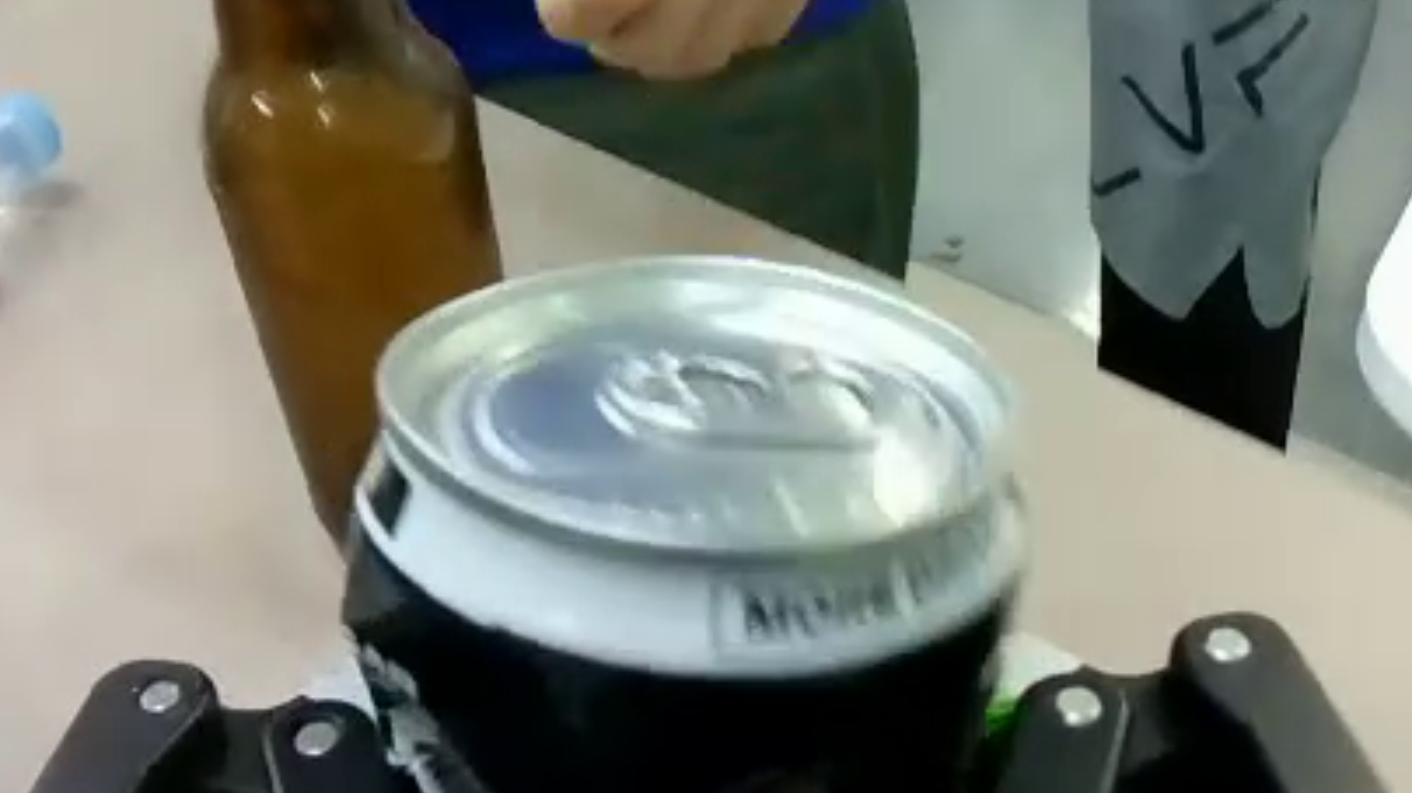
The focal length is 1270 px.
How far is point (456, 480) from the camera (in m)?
0.105
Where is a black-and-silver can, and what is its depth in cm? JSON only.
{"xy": [686, 564], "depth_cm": 9.7}
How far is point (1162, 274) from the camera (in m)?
0.914
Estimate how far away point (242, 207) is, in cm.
22.8
